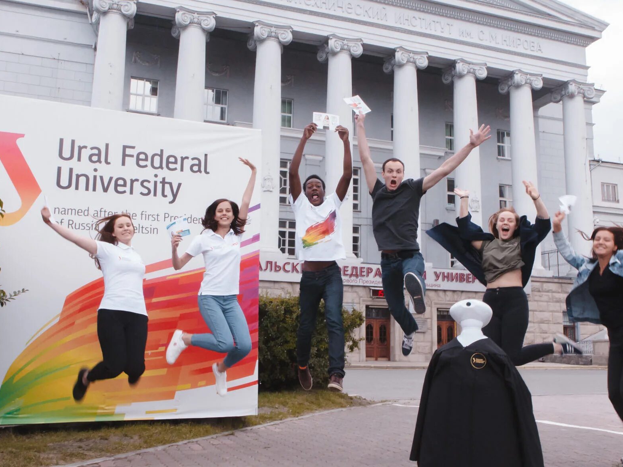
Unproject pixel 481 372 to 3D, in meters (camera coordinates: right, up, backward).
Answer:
(0.98, -0.80, -3.70)

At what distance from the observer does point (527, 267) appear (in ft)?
21.3

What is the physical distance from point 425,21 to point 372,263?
43.1ft

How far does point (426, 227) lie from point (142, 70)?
17663 millimetres

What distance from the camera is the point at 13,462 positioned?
20.3 ft

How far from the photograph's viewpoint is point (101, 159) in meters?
8.32

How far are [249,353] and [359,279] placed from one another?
72.9 ft

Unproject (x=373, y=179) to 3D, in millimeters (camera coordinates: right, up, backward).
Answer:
(669, 587, -6990)

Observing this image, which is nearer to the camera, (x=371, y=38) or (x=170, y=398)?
(x=170, y=398)

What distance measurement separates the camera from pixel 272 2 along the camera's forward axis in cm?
3081

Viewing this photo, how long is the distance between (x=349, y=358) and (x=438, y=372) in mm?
25627

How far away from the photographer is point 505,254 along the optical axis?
6.50 meters

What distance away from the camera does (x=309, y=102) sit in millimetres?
35565

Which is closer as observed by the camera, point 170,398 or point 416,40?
point 170,398

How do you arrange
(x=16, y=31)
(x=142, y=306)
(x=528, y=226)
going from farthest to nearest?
(x=16, y=31) > (x=142, y=306) > (x=528, y=226)

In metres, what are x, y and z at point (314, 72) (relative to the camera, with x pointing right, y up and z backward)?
(0.15, 9.01, -35.97)

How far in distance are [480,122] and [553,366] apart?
16.5m

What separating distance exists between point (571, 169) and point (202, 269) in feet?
105

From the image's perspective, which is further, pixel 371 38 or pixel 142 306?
pixel 371 38

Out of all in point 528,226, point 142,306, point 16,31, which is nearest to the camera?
point 528,226

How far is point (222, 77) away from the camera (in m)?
34.0

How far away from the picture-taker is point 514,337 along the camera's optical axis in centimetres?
614

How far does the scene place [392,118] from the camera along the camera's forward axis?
37.3 m
